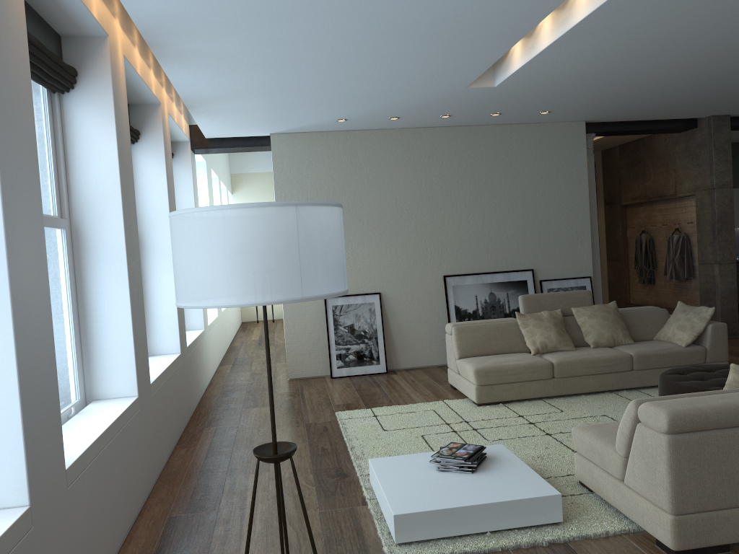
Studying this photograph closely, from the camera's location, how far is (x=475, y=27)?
4.38 meters

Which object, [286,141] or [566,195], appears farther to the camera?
[566,195]

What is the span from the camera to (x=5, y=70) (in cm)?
241

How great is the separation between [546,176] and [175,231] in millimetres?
6601

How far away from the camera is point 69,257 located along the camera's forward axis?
4010mm

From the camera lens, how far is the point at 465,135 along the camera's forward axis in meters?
8.03

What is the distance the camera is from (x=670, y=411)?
2.96 m

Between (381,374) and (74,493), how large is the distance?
17.0 feet

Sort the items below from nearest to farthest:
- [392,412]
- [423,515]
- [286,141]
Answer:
[423,515]
[392,412]
[286,141]

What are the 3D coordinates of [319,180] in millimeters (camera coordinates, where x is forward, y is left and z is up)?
(7791, 611, 1173)

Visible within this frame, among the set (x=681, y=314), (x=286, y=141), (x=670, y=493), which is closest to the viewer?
(x=670, y=493)

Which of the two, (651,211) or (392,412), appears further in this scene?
(651,211)

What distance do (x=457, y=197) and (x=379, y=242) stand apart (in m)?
1.15

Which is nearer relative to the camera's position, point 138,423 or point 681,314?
point 138,423

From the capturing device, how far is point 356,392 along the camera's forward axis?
6919mm

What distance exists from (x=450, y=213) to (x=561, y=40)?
3423 millimetres

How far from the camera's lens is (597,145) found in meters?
10.6

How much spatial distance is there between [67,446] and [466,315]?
18.3 feet

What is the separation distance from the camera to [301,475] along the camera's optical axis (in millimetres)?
4444

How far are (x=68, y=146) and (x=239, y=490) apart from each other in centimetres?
248

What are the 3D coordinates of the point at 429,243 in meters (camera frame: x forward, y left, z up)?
(8.01, -0.75, 0.42)

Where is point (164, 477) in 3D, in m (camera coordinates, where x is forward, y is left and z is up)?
(4.59, 1.47, -1.44)

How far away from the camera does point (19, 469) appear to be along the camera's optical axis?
2.34m
